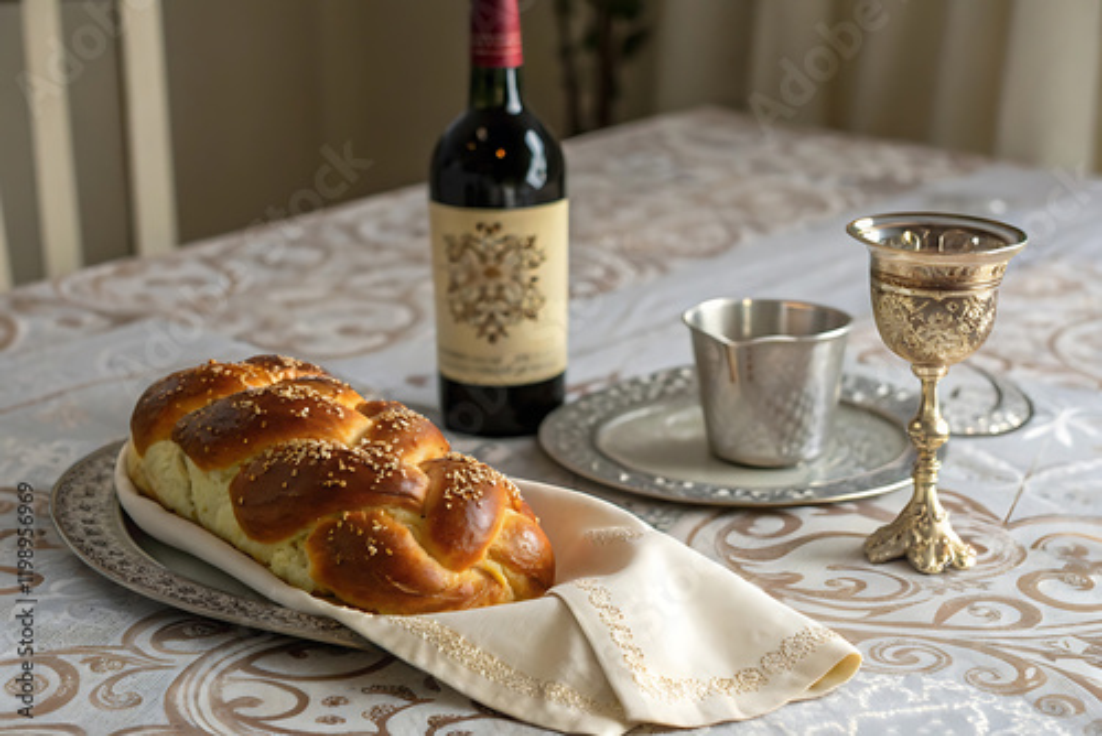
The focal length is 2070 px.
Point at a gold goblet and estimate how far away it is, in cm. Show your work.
Location: (931, 340)
Endpoints: (917, 569), (940, 217)
Size in the image = √((940 − 917)² + (569 − 217)²) = 353 px
Physical size ≈ 16.1 cm
Distance from the camera = focal length × physical size ÷ size in the image = 2070 × 16.1 ÷ 353 = 94.4 cm
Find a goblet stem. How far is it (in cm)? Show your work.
Location: (924, 505)
Endpoints: (920, 571), (931, 366)
Size in the image = √((931 − 920)² + (571 − 366)²) = 205 px
Physical size ≈ 9.7 cm
Distance from the camera = focal length × physical size ÷ size in the image = 2070 × 9.7 ÷ 205 = 97.9 cm
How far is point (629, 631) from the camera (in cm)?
86.3
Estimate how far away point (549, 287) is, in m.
1.106
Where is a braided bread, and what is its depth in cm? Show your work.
Location: (333, 488)
Endpoints: (135, 408), (549, 576)
Size in the image = √((549 − 135)² + (576 − 408)²) = 447 px
Physical size ≈ 19.5 cm
Distance from the camera = focal length × physical size ÷ size in the image = 2070 × 19.5 ÷ 447 = 90.3 cm
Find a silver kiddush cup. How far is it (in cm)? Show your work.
Location: (768, 377)
Endpoints: (759, 300), (779, 466)
Size in the image = √((779 − 759)² + (466 − 300)²) = 167 px
Physical size ≈ 8.5 cm
Distance from the camera = focal length × physical size ÷ size in the image = 2070 × 8.5 ÷ 167 = 105.4 cm
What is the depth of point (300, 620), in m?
0.881
